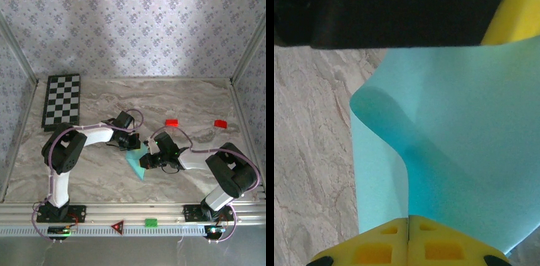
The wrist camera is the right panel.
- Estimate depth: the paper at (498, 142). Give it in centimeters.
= 8.7
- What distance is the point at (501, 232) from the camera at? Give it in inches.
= 3.4
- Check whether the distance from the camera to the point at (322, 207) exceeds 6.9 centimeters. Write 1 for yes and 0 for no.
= 1
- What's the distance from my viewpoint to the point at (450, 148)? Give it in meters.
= 0.099
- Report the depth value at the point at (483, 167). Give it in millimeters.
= 90
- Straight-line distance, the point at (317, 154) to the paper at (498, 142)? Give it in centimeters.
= 12.5
